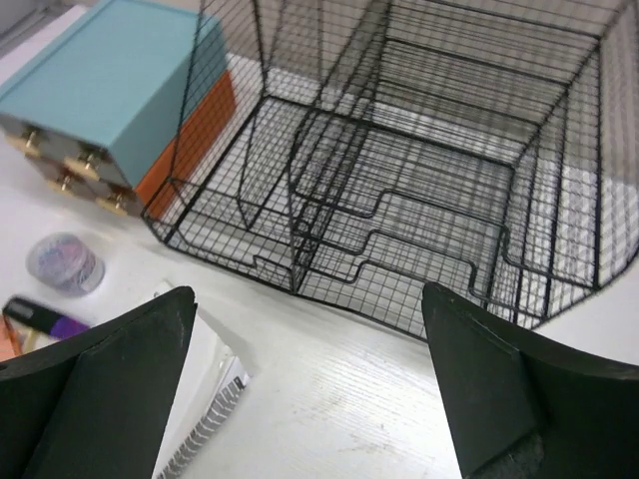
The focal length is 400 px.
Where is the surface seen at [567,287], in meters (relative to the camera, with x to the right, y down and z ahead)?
(0.299, 0.056, 0.476)

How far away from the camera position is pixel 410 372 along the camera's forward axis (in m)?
0.428

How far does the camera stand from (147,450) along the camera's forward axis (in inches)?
4.29

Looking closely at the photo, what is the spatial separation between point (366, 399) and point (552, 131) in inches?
16.47

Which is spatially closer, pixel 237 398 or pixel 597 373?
pixel 597 373

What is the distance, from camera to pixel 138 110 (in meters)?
0.409

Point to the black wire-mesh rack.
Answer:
(429,180)

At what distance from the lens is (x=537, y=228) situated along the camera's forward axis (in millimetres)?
514

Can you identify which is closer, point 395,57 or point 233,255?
point 233,255

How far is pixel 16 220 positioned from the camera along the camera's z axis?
513 mm

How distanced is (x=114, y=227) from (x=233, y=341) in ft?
0.744

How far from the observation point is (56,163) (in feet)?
1.507

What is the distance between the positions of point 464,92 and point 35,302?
24.32 inches

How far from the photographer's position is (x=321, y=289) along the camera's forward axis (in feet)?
1.546

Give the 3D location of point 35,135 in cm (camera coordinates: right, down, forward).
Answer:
(-30.8, -11.5, 41.9)

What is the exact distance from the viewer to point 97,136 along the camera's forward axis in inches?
15.45

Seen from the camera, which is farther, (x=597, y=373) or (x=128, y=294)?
(x=128, y=294)

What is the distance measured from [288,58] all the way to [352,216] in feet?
1.035

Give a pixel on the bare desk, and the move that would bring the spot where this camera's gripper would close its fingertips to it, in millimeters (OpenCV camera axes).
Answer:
[339,389], offset (25, 137, 269)
